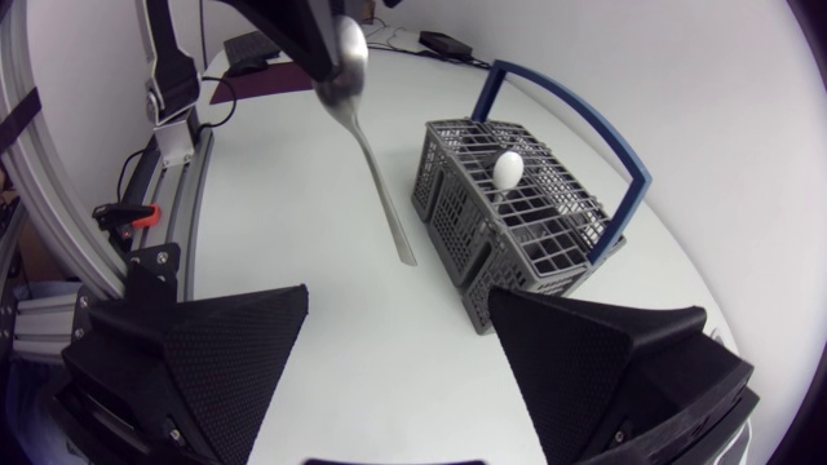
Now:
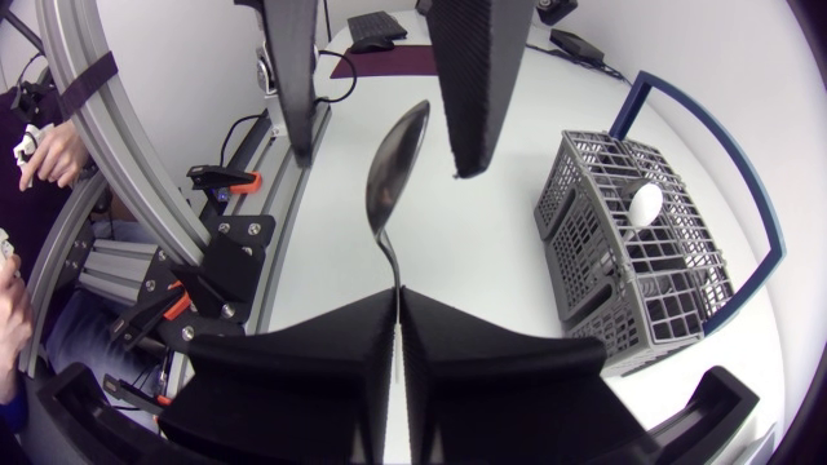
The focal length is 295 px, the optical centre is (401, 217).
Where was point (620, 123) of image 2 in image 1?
[480, 107]
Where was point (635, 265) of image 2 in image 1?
[506, 220]
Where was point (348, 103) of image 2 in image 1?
[228, 126]
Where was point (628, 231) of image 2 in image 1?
[496, 195]
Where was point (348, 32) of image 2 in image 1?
[224, 56]
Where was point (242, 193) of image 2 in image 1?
[144, 226]
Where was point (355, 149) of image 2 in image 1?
[240, 169]
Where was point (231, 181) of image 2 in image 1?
[133, 216]
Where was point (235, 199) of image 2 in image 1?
[139, 234]
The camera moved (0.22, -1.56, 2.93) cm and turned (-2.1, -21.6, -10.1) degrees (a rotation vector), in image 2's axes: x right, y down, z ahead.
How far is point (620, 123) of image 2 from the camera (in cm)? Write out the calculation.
Match in image 1: (480, 107)
Lens distortion: too large to triangulate
Estimated depth ≈ 22.1 cm
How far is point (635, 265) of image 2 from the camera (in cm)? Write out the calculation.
Match in image 1: (506, 220)
Lens distortion: too large to triangulate
Estimated depth ≈ 15.6 cm
